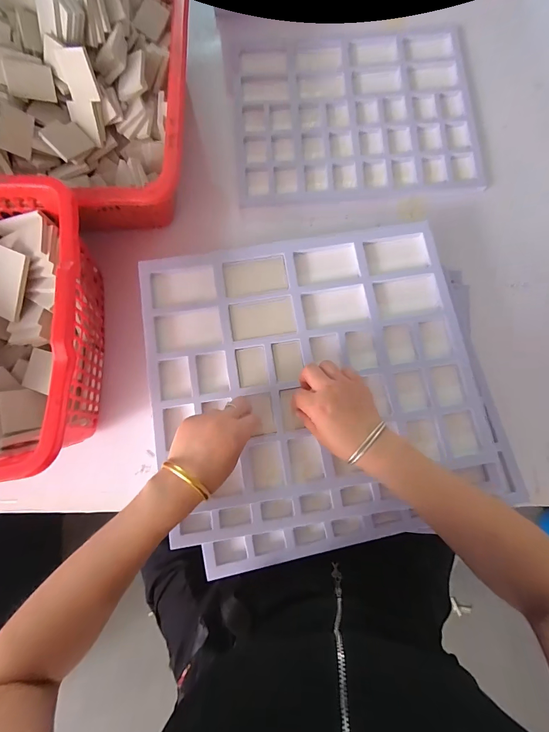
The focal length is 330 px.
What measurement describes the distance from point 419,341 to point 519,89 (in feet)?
1.89

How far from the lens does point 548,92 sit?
0.61m

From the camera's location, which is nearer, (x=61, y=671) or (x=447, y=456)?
(x=61, y=671)

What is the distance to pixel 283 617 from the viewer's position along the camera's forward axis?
37.7 centimetres

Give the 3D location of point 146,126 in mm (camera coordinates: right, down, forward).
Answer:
(-187, -352, 489)

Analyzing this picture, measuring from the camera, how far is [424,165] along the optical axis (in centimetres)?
59.1

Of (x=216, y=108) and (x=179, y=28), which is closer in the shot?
(x=179, y=28)

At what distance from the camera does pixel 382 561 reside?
0.46 meters

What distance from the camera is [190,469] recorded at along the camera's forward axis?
33.9 centimetres

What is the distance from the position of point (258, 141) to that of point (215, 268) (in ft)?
0.95

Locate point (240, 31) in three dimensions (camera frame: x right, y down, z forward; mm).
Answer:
(-65, -638, 634)

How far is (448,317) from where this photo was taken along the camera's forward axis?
18.07 inches

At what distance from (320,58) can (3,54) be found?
503 mm

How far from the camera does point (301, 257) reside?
0.48 meters

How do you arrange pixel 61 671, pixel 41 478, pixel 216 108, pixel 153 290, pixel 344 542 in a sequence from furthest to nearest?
pixel 216 108 → pixel 41 478 → pixel 153 290 → pixel 344 542 → pixel 61 671

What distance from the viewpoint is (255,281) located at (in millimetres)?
476

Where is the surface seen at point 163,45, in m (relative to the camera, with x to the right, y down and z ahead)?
(-0.166, -0.479, 0.498)

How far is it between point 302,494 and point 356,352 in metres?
0.20

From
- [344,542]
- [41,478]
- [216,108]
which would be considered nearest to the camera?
[344,542]

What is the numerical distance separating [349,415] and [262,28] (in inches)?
29.72

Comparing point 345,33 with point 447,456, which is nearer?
point 447,456

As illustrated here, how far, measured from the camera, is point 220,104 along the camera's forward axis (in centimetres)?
61.1

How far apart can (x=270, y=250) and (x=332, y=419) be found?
269 mm
